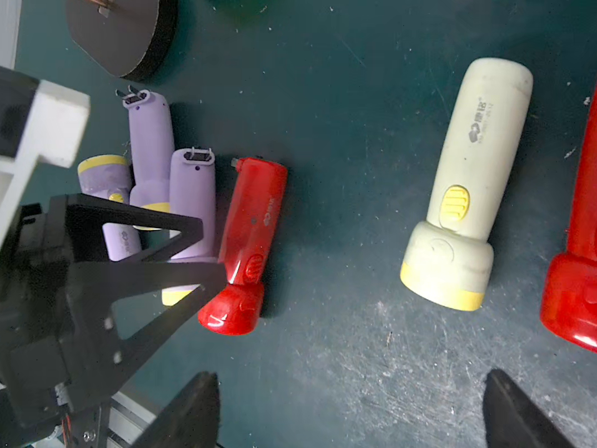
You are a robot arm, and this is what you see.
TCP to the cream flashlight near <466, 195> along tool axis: 10.4 cm
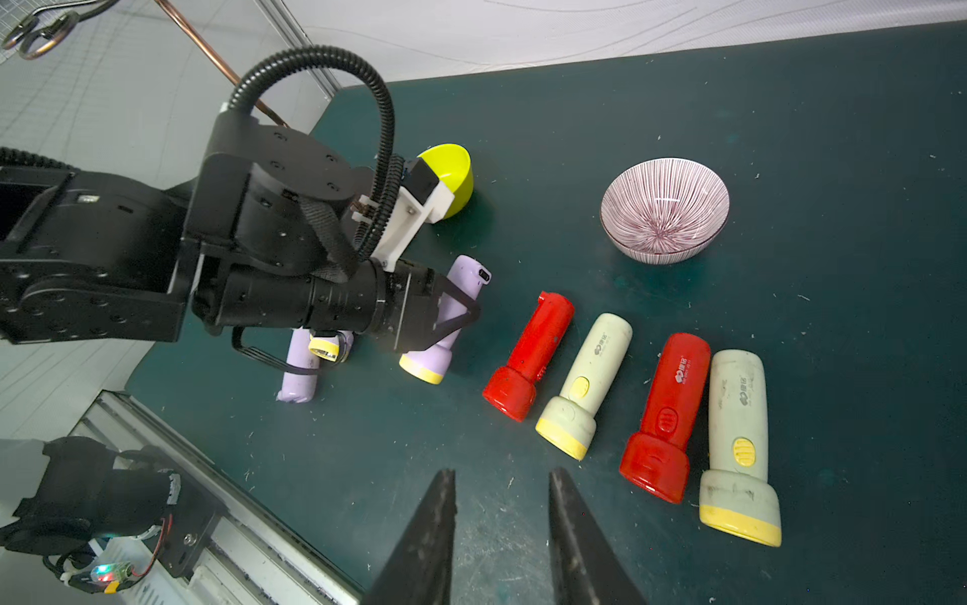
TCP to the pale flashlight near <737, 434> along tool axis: 11.4 cm
